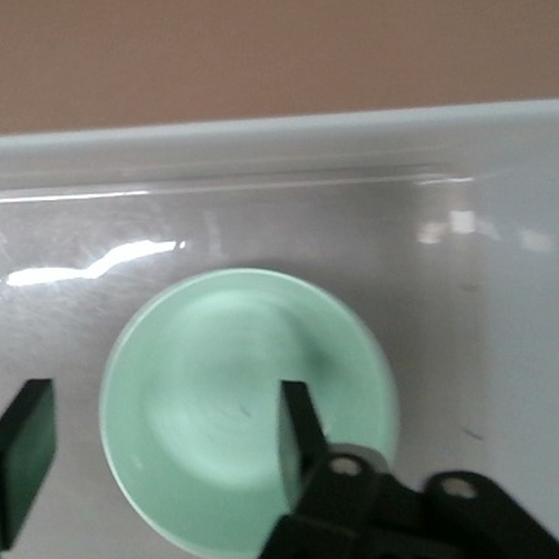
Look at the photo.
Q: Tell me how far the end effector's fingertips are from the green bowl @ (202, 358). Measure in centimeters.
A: 12.2
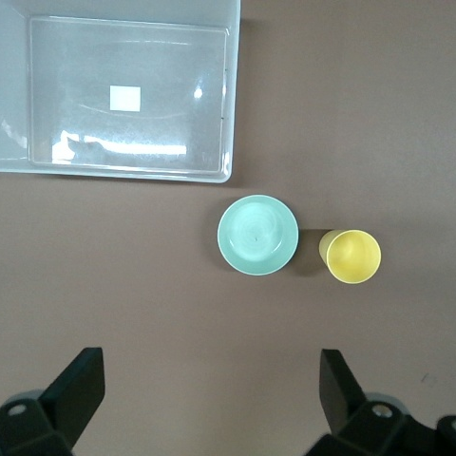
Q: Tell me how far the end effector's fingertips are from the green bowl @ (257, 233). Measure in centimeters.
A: 43.0
